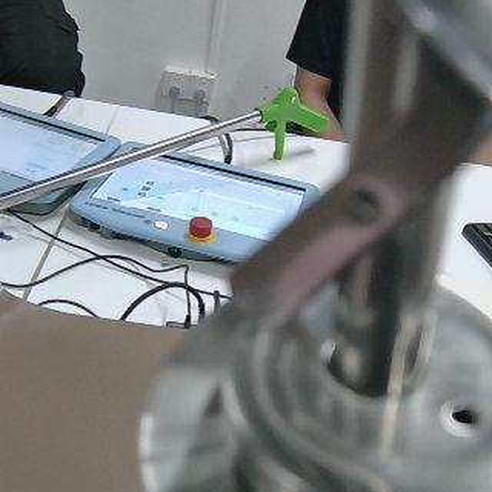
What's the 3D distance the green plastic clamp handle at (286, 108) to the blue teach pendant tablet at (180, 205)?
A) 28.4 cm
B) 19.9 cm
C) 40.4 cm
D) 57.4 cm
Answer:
A
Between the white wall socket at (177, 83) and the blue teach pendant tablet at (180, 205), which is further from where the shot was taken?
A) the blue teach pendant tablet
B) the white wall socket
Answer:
B
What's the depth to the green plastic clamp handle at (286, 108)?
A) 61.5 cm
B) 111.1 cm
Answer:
B
